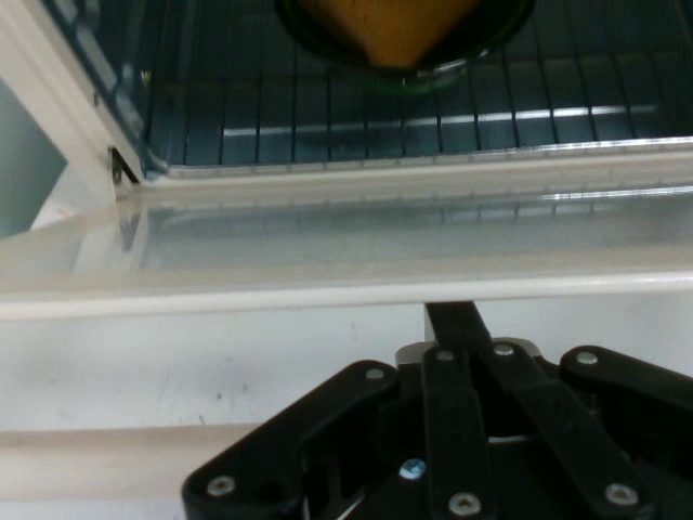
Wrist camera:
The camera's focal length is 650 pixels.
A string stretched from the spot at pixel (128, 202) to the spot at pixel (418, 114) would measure 7.7 inches.
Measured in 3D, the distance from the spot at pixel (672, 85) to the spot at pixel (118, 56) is 13.7 inches.
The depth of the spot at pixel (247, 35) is 18.8 inches.
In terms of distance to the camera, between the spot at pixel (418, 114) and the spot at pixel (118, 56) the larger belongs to the spot at pixel (418, 114).
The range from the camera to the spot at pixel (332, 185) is 15.6 inches.
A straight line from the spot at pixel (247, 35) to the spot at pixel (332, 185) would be 6.2 inches long.
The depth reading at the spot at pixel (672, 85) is 17.1 inches.
